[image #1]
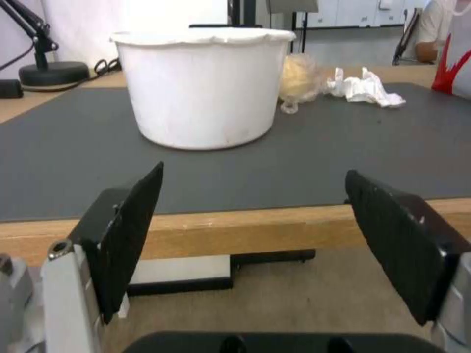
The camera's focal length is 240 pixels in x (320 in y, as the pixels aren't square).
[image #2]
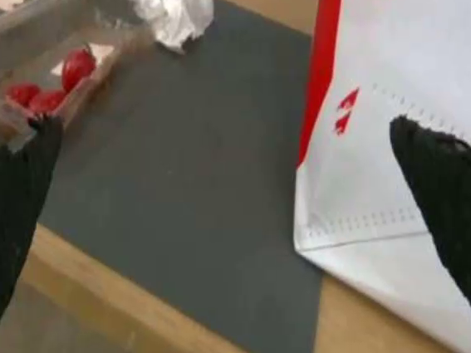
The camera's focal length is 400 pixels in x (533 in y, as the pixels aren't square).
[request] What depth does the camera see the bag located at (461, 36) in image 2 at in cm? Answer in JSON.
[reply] {"answer_cm": 20.4}
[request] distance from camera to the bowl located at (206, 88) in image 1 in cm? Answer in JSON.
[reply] {"answer_cm": 23.1}
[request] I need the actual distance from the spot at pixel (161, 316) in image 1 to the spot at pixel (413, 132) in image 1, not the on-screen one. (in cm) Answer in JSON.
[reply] {"answer_cm": 105.9}
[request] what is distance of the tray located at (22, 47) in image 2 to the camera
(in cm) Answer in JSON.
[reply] {"answer_cm": 32.4}
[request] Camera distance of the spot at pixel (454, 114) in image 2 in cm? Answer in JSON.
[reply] {"answer_cm": 21.3}
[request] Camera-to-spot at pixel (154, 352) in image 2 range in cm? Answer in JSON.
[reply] {"answer_cm": 21.9}
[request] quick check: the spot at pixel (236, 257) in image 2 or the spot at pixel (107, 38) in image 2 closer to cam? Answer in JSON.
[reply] {"answer": "spot at pixel (236, 257) in image 2"}
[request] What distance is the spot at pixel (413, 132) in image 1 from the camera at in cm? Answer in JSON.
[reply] {"answer_cm": 32.0}
